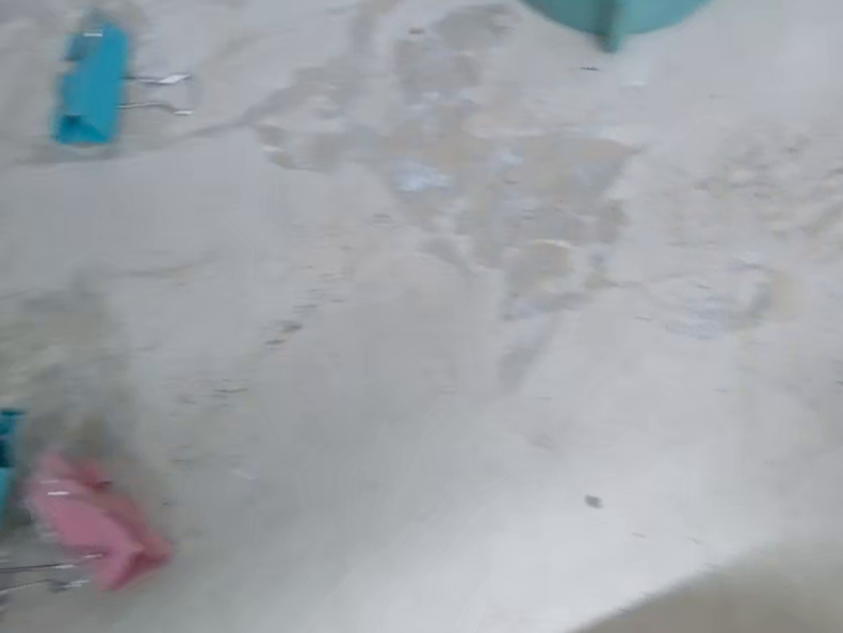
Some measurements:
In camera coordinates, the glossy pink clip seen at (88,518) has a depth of 0.245m.
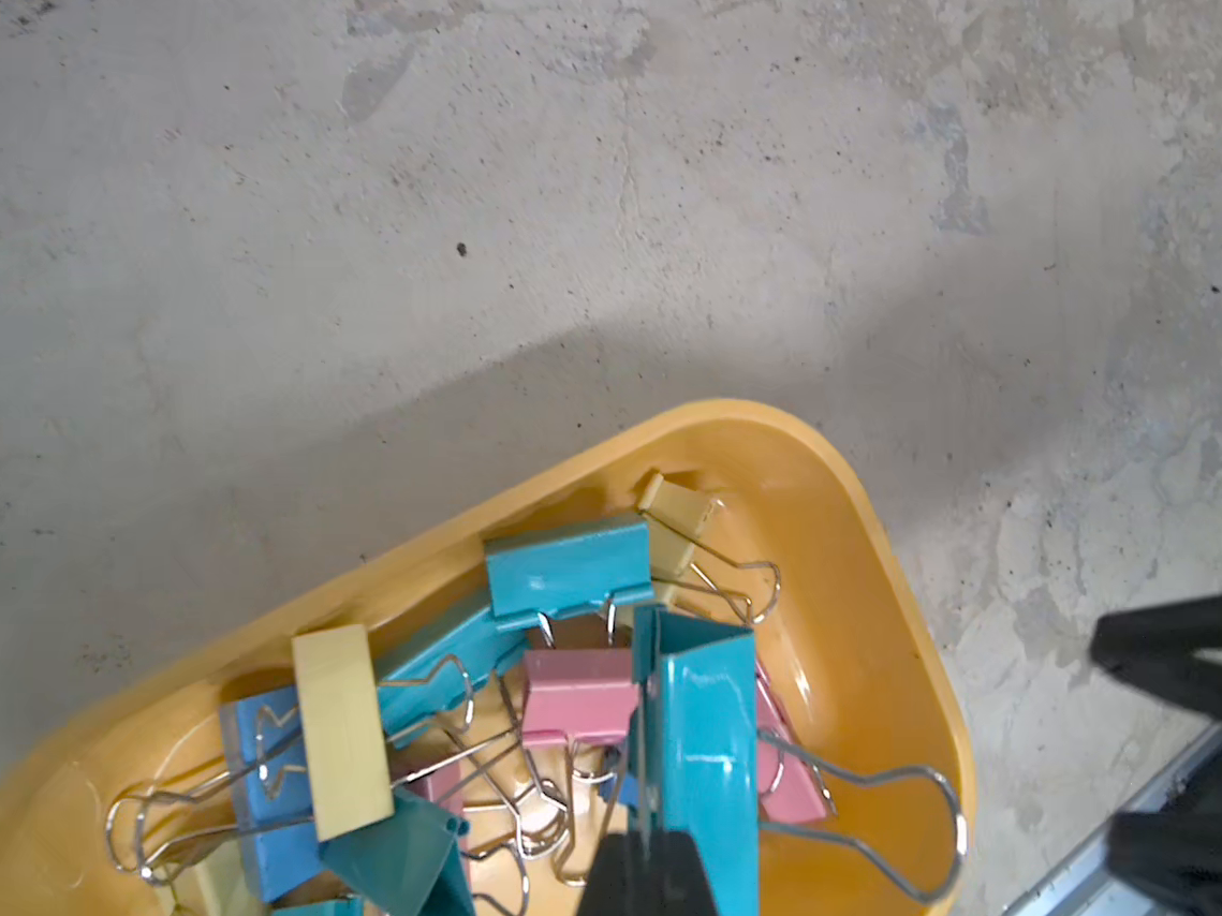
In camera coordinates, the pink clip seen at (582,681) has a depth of 0.216m.
